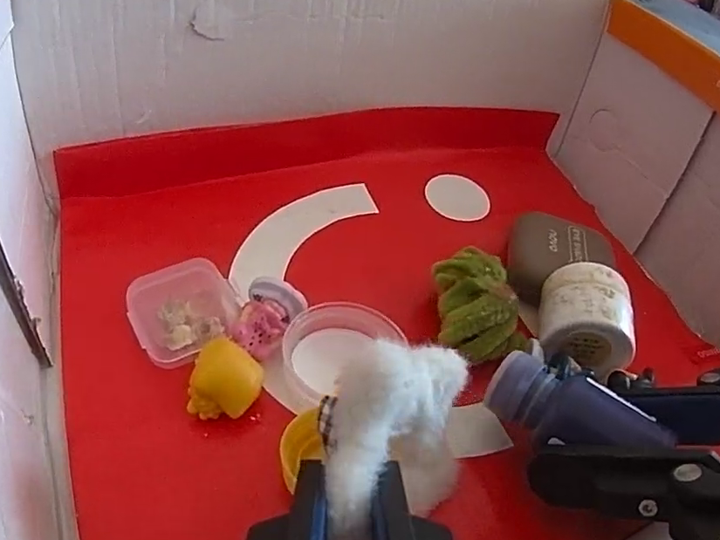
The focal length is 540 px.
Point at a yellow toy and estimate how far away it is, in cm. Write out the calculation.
Pixel: (222, 387)
Edges: (193, 416), (246, 353)
Size in pixels = √((246 - 193)² + (416 - 353)²) = 82 px
Real size ≈ 2.5 cm
Distance from the camera = focal length × real size / size in pixels = 540 × 2.5 / 82 = 16.5 cm
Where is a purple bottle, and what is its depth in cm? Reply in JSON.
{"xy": [558, 409], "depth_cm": 14.3}
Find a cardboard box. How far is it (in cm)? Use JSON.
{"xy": [261, 25], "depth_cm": 18.5}
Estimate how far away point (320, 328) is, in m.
0.181
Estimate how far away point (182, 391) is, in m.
0.162
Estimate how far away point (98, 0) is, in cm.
14.9
